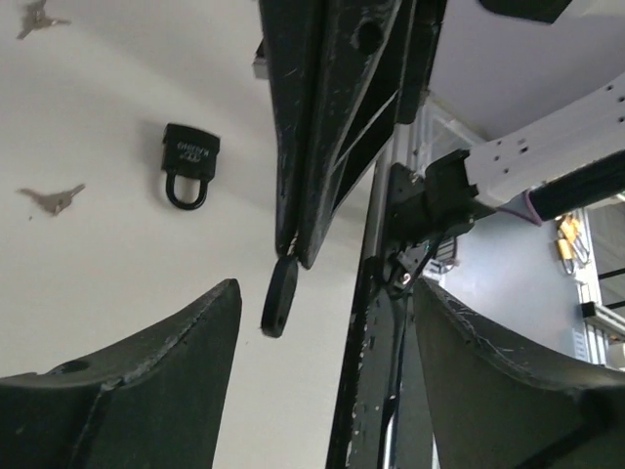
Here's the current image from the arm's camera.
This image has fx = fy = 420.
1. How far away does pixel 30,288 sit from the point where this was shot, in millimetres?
around 350 millimetres
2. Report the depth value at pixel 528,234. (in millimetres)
around 777 millimetres
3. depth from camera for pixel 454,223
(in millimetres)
around 491 millimetres
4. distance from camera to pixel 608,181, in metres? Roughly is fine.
around 0.64 metres
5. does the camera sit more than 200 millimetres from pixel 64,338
yep
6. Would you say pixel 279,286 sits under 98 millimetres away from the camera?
nope
